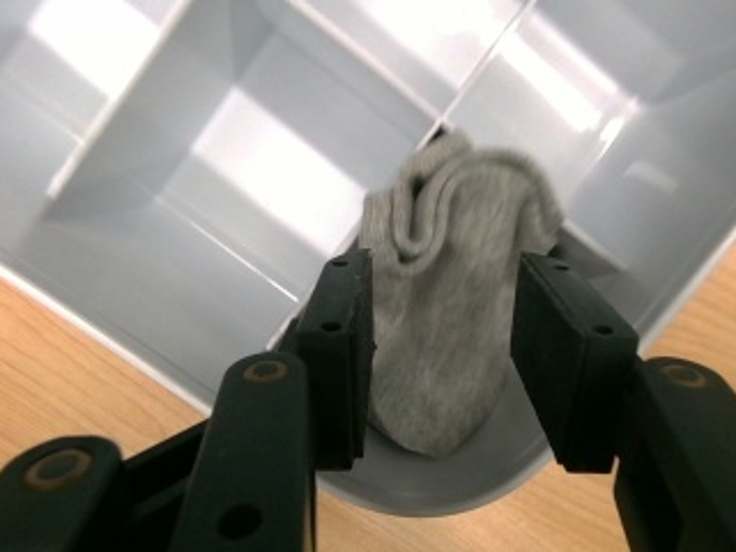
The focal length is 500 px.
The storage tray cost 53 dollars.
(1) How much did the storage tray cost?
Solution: 53 dollars.
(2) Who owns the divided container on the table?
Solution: I can't tell from the photo.
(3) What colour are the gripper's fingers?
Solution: The gripper's fingers are black.
(4) Find the depth of the surface at 49,51. In cm, please. Digits only.
Solution: 17.2
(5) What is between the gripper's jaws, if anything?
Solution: A folded piece of soft knitted fabric that looks like a sock is between the jaws.
(6) What's the distance from my viewpoint to the surface at 484,74 (cm)? Digits only.
Solution: 17.0
